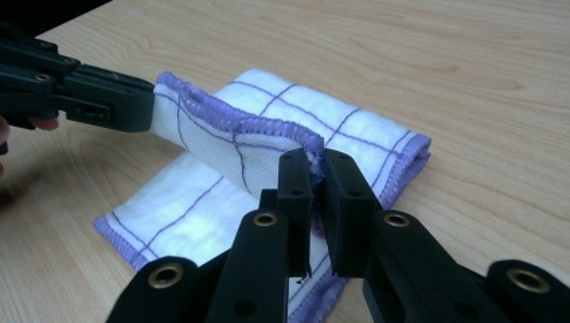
From where this photo was taken, how far away is the cloth at pixel (363, 135)?
Answer: 18.7 centimeters
Compare the depth of the point at (156, 205) and the point at (382, 300); which is closer to the camera?
Answer: the point at (382, 300)
Depth reading at the point at (476, 108)?
Answer: 19.6 centimeters
Straight-line distance, the cloth at pixel (363, 135) to the point at (476, 108)?
Answer: 8.1 centimeters
